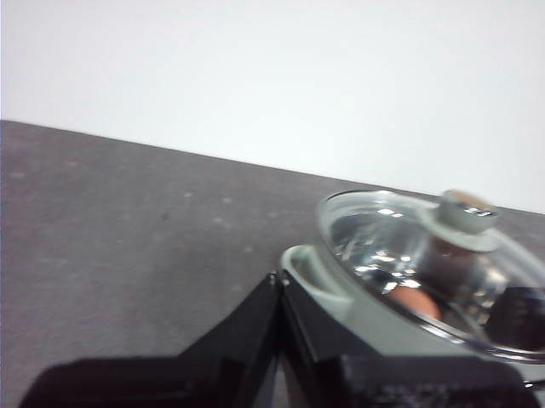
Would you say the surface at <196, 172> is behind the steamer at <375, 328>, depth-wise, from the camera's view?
yes
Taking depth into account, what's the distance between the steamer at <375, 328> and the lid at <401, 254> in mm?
roughly 194 mm
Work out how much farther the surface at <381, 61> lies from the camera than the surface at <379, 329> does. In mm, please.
roughly 517 mm
